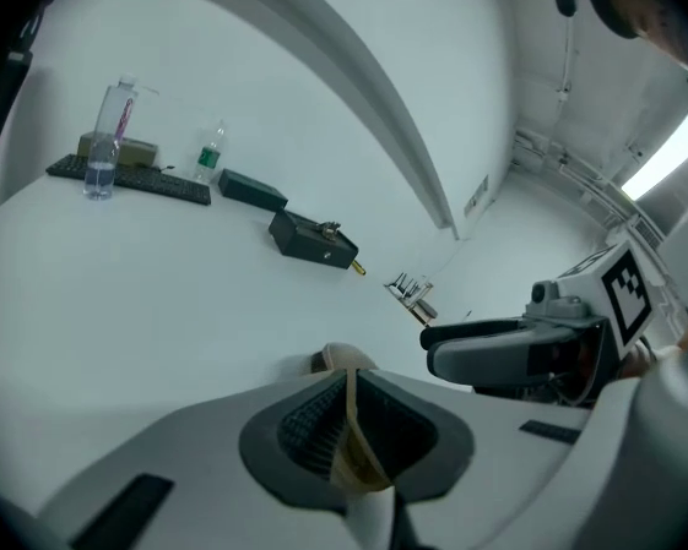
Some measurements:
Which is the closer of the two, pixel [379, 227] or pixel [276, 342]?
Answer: pixel [276, 342]
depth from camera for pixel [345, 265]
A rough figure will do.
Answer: around 583 millimetres
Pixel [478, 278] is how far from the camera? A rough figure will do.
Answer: around 2321 millimetres
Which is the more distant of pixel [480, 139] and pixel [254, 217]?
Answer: pixel [480, 139]
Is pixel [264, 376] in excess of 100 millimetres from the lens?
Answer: yes
